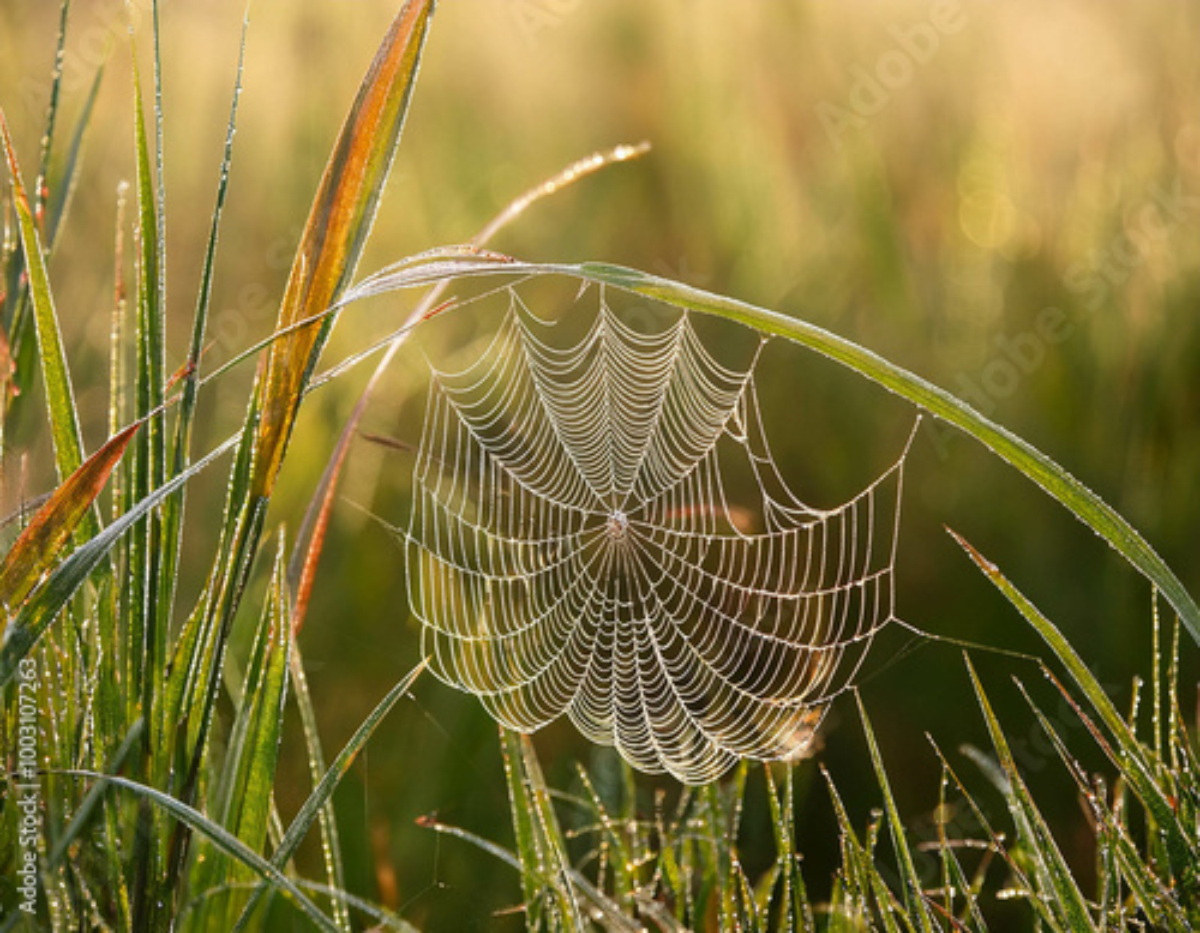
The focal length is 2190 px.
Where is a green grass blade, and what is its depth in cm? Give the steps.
Position in the image: (260, 732)
Endpoints: (231, 924), (279, 545)
Size in the image = √((279 - 231)² + (924 - 545)²) = 382 px
True size ≈ 12.7 cm
Depth = focal length · true size / size in the image = 2190 · 12.7 / 382 = 72.8 cm
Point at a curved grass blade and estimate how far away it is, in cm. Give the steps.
Position in the image: (423, 310)
Endpoints: (289, 579), (615, 147)
Size in the image = √((615 - 289)² + (579 - 147)²) = 541 px
True size ≈ 20.7 cm
Depth = focal length · true size / size in the image = 2190 · 20.7 / 541 = 83.8 cm
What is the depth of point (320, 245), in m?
0.691
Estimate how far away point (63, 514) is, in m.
0.683
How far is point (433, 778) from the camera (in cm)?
108.9
